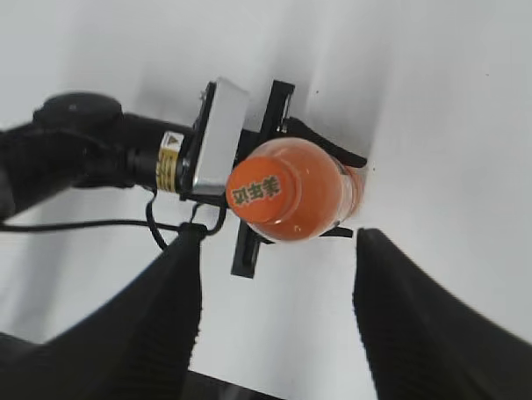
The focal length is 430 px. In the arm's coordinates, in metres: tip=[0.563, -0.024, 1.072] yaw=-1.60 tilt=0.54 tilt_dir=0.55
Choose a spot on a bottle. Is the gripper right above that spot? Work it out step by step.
Bottle: pixel (329, 193)
Where the gripper would land: (372, 206)
Error right in the image ≈ -0.005 m
Error up in the image ≈ 0.018 m
Image right, in the arm's axes = (cos(yaw), sin(yaw)) = (cos(-1.60), sin(-1.60)) = (-0.029, -1.000)
Image up, in the arm's axes = (-sin(yaw), cos(yaw)) = (1.000, -0.029)
Move = error right * image right + error up * image up = -0.005 * (-0.029, -1.000) + 0.018 * (1.000, -0.029) = (0.018, 0.004) m
Goal = tip + move = (0.563, -0.024) + (0.018, 0.004) = (0.581, -0.020) m
Length of the move = sqrt(0.018^2 + 0.004^2) = 0.018 m
Lined up (within 0.02 m)? 0.018 < 0.02, so yes
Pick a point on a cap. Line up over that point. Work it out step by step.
Cap: pixel (260, 192)
Where the gripper would land: (372, 206)
Error right in the image ≈ -0.028 m
Error up in the image ≈ 0.019 m
Image right, in the arm's axes = (cos(yaw), sin(yaw)) = (cos(-1.60), sin(-1.60)) = (-0.029, -1.000)
Image up, in the arm's axes = (-sin(yaw), cos(yaw)) = (1.000, -0.029)
Move = error right * image right + error up * image up = -0.028 * (-0.029, -1.000) + 0.019 * (1.000, -0.029) = (0.020, 0.027) m
Goal = tip + move = (0.563, -0.024) + (0.020, 0.027) = (0.583, 0.003) m
Length of the move = sqrt(0.020^2 + 0.027^2) = 0.034 m
Already lined up (within 0.02 m)? 0.034 >= 0.02, so no
